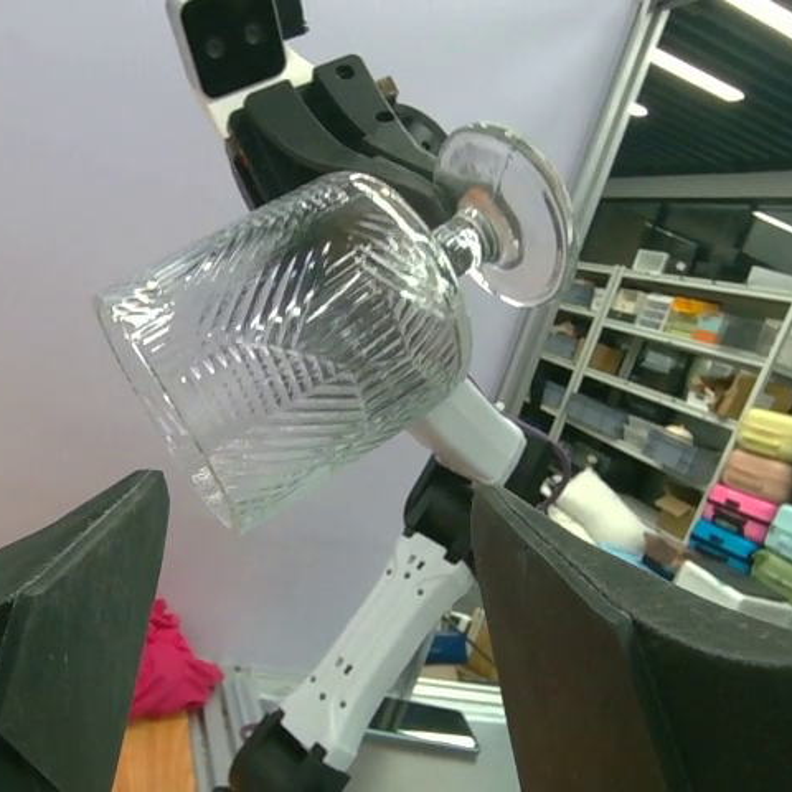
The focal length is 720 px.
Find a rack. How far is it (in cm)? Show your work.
Location: (786, 306)
Endpoints: (634, 460), (719, 283)
Apparent size = sqrt((719 - 634)^2 + (460 - 283)^2) = 196 px
Real size ≈ 113.6 cm
Depth = focal length * real size / apparent size = 720 * 113.6 / 196 = 417.3 cm
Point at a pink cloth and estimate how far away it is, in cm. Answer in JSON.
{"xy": [177, 680], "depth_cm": 77.5}
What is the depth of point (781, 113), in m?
3.710
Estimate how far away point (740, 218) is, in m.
4.424
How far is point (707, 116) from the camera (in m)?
4.026
